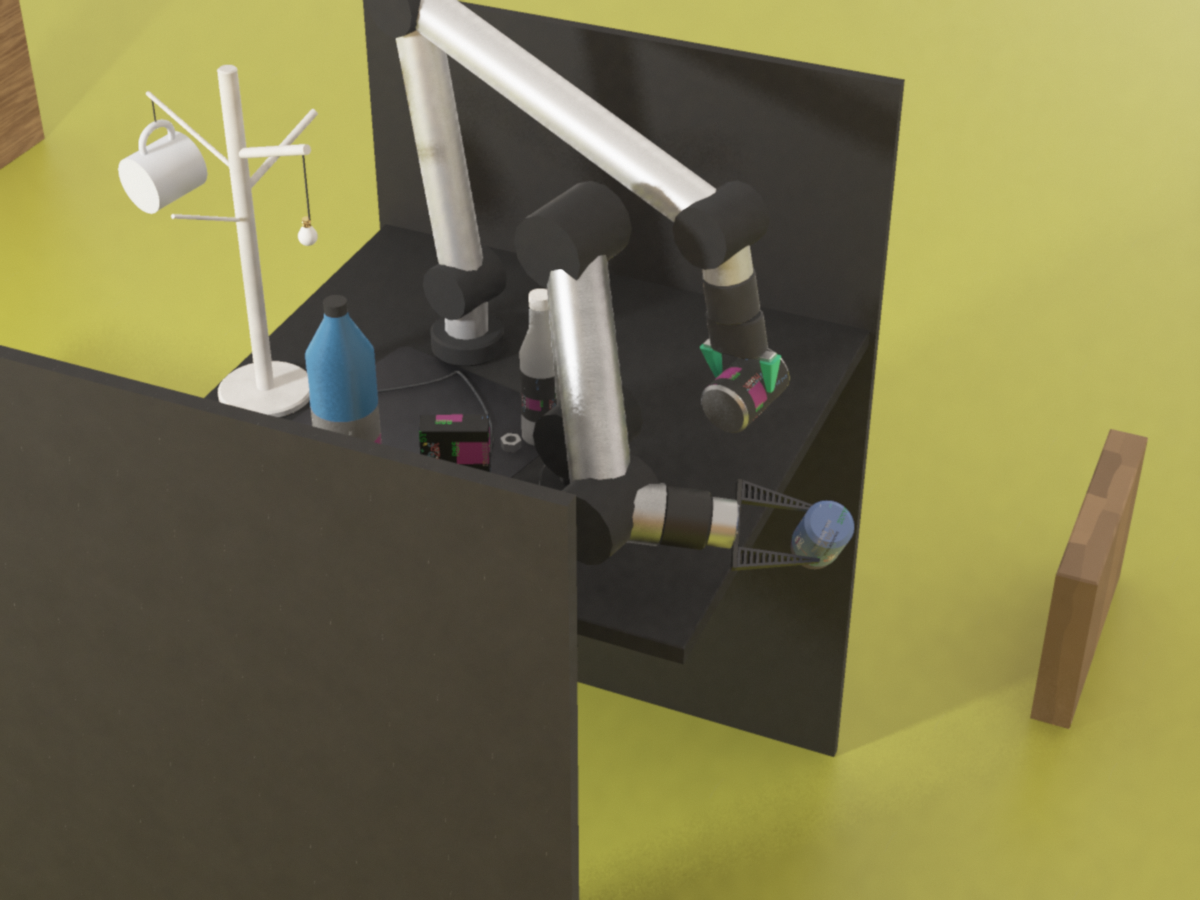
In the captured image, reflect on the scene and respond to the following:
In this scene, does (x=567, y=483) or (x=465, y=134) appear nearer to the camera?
(x=567, y=483)

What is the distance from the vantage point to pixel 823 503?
2386 mm

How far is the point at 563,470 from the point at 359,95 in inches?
133.28

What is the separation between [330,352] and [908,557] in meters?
1.828

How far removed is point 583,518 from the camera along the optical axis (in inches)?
92.26

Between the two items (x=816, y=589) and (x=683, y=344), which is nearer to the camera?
(x=683, y=344)

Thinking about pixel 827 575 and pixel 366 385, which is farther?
pixel 827 575

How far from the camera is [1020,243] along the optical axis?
501.0cm

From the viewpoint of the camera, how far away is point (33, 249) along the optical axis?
498.2 cm

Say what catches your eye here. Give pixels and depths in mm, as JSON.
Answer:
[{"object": "bulb", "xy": [307, 233], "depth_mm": 2582}, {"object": "bottle", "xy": [536, 366], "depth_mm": 2656}]

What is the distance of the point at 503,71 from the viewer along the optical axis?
2.562 metres

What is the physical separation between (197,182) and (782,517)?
3.678 feet

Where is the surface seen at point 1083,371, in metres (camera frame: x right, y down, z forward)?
(1.125, -0.183, 4.529)

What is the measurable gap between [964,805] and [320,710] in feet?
5.304

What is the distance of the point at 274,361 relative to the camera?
9.468 feet

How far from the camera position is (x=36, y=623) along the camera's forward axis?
227.5 cm

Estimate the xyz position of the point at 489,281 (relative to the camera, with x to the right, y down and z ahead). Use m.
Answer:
(-0.162, -0.247, 2.853)

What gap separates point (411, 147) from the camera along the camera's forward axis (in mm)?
3139
